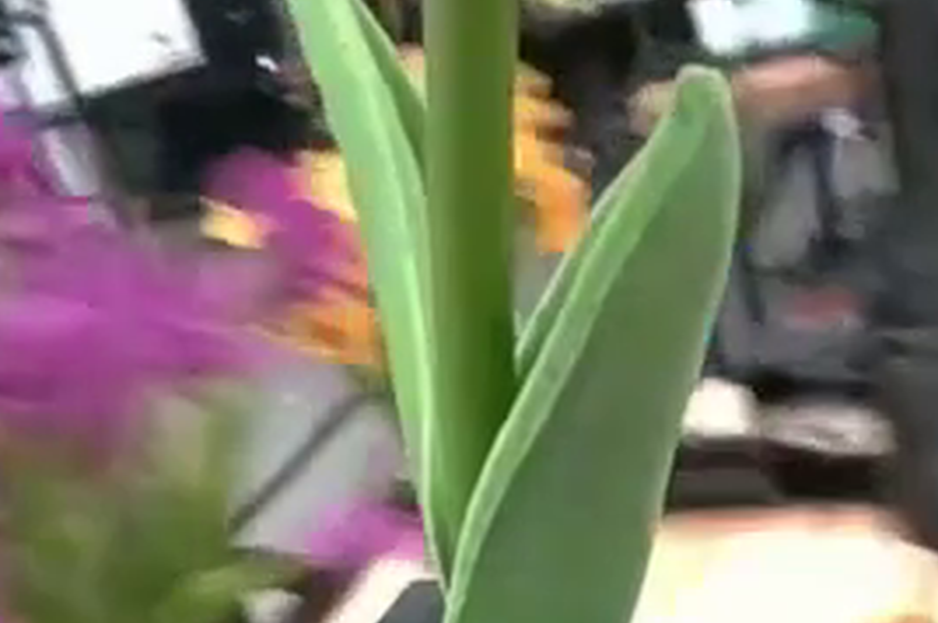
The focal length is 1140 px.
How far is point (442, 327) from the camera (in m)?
0.080
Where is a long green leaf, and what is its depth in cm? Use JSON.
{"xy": [558, 533], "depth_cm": 7.6}
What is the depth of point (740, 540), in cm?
67.8
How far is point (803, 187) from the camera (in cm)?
287.1
